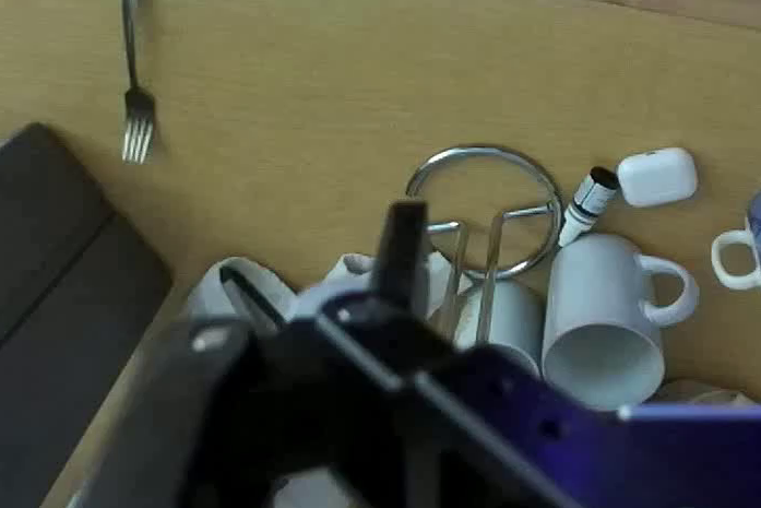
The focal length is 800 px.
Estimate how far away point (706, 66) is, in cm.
60.2
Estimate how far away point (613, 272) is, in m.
0.64
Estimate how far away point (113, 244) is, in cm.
71.2
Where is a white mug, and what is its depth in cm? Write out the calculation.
Position in the image: (603, 353)
Endpoints: (548, 296), (660, 347)
Size in pixels = √((660 - 548)² + (347 - 296)²) = 123 px
Actual size ≈ 10.0 cm
Distance from the camera = focal length × actual size / size in pixels = 800 × 10.0 / 123 = 65.0 cm
